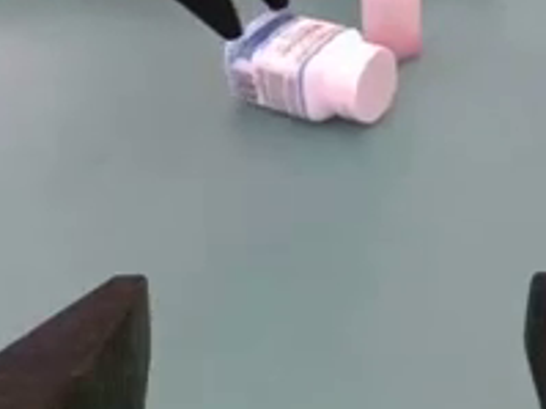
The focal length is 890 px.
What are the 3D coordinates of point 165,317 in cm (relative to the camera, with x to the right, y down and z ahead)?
(-4.3, 4.5, 35.9)

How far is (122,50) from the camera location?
543 millimetres

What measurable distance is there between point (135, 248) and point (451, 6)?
0.902ft

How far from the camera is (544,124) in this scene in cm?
44.4

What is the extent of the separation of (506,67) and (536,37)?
0.135 feet

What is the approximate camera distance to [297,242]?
0.389 meters

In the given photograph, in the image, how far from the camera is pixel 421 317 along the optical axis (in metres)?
0.348

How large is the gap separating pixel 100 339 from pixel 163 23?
506mm

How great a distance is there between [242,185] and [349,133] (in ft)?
0.215

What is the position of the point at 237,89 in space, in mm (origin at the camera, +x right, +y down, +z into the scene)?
(-20, -64, 484)

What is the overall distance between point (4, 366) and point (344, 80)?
38.1 cm

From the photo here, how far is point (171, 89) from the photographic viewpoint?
1.644 ft

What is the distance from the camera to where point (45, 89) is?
51.3 centimetres

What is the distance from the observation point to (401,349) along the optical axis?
336 mm

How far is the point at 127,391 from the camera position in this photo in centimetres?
9.3

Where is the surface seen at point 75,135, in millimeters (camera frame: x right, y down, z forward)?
(-106, -37, 472)

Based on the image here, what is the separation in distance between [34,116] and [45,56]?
7.2cm

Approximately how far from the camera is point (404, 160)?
0.431 m
